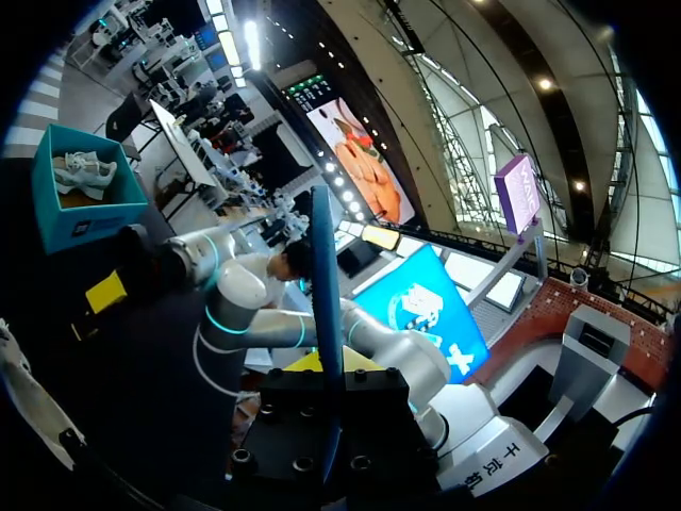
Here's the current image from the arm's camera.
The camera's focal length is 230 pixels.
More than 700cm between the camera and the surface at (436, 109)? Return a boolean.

false

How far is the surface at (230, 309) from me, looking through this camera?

The surface at (230, 309) sits 35cm from the camera.

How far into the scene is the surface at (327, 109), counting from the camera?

The surface at (327, 109) is at a depth of 570cm.

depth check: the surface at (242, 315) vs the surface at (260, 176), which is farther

Measured from the camera, the farther of the surface at (242, 315) and the surface at (260, 176) is the surface at (260, 176).

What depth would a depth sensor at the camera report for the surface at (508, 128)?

In this image, the depth of the surface at (508, 128) is roughly 347cm.

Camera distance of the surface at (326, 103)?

From where the picture was taken, the surface at (326, 103) is about 563cm away.

